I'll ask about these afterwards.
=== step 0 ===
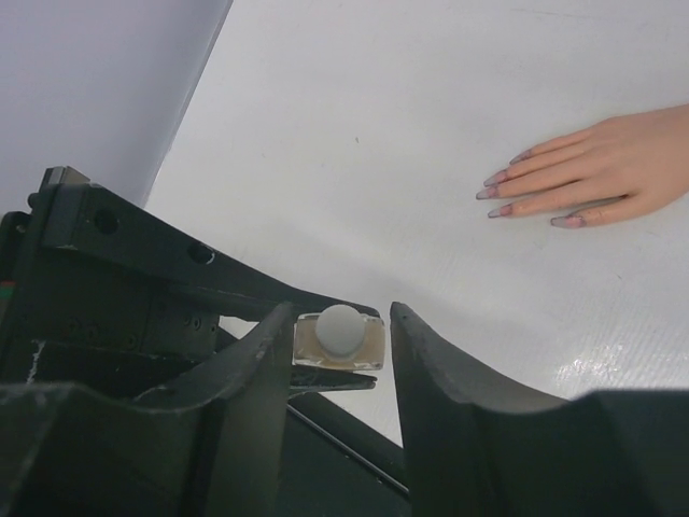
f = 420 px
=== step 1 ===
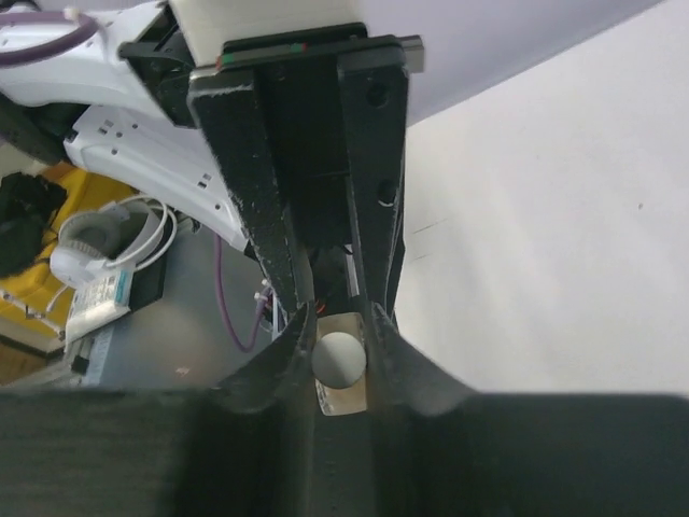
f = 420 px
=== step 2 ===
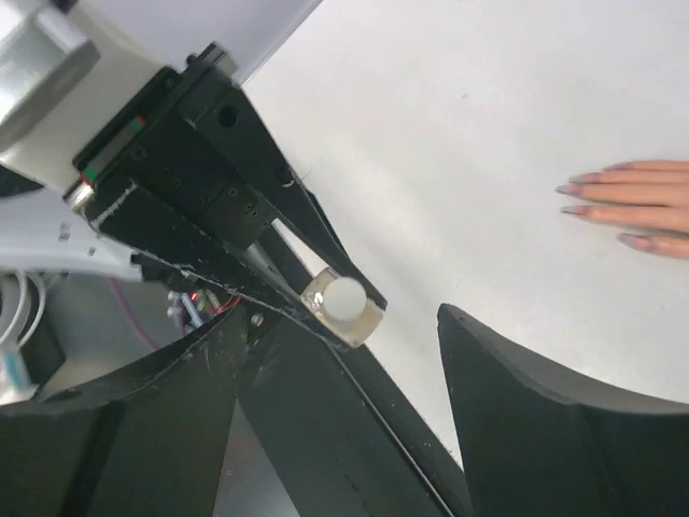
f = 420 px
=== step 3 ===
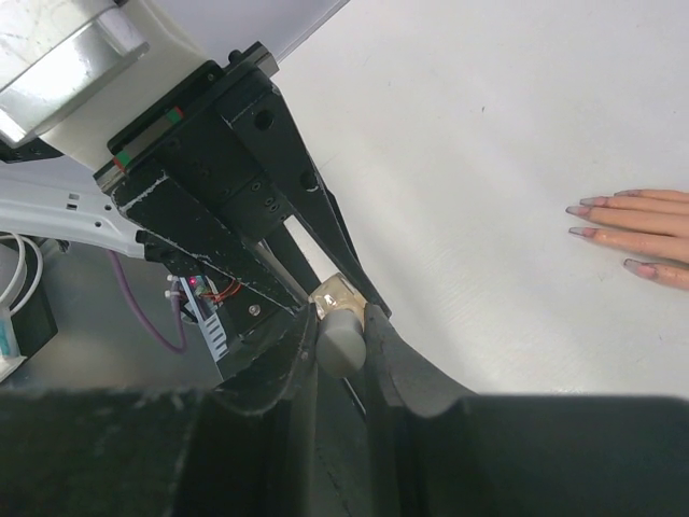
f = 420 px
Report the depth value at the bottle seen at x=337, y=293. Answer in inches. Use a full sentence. In this image, the depth of the bottle seen at x=337, y=293 is roughly 7.4 inches.
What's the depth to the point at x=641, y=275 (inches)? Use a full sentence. The point at x=641, y=275 appears at a camera distance of 14.3 inches.
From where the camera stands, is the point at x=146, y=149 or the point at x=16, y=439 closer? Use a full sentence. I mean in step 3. The point at x=146, y=149 and the point at x=16, y=439 differ in depth, and the closer of them is the point at x=16, y=439.
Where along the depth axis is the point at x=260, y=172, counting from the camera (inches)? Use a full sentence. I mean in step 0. The camera's distance to the point at x=260, y=172 comes out to 20.9 inches.
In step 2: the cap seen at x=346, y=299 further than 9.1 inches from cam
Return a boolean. False
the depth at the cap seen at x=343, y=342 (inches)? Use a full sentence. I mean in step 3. The distance from the camera to the cap seen at x=343, y=342 is 4.9 inches.
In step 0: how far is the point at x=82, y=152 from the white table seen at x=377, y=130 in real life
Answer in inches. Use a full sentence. The estimated distance from the point at x=82, y=152 to the white table seen at x=377, y=130 is 16.4 inches.
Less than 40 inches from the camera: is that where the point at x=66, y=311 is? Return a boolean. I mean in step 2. True
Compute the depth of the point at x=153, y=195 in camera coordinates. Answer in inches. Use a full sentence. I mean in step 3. Looking through the camera, the point at x=153, y=195 is about 5.6 inches away.
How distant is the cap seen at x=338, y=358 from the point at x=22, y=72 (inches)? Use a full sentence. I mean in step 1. The 3D distance between the point at x=22, y=72 and the cap seen at x=338, y=358 comes to 13.6 inches.
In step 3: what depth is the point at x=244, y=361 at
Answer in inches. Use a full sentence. In camera coordinates, the point at x=244, y=361 has a depth of 19.5 inches.
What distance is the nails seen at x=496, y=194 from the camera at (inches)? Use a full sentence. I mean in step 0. The camera sees the nails seen at x=496, y=194 at a depth of 15.4 inches.
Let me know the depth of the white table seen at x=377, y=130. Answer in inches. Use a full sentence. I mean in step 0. The distance between the lens and the white table seen at x=377, y=130 is 18.4 inches.
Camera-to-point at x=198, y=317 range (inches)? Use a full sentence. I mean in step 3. The point at x=198, y=317 sits 21.5 inches from the camera.
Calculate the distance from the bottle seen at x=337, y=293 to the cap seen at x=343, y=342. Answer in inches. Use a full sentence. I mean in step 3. The direct distance between the bottle seen at x=337, y=293 and the cap seen at x=343, y=342 works out to 2.5 inches.
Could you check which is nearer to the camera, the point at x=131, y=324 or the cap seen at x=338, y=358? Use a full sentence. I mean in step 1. Of the point at x=131, y=324 and the cap seen at x=338, y=358, nearest the camera position is the cap seen at x=338, y=358.
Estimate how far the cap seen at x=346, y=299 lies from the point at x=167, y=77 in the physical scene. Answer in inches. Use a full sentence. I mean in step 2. The estimated distance from the cap seen at x=346, y=299 to the point at x=167, y=77 is 4.2 inches.
